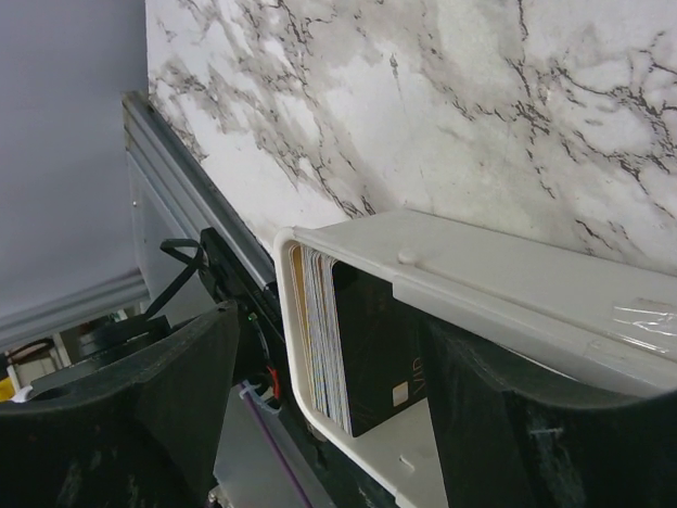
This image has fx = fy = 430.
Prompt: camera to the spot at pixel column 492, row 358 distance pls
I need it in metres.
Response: 0.090 metres

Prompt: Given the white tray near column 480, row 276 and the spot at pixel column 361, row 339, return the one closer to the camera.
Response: the white tray near column 480, row 276

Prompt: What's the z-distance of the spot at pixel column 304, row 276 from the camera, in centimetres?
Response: 17.0 centimetres

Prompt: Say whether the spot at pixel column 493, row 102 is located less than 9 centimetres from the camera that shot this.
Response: no

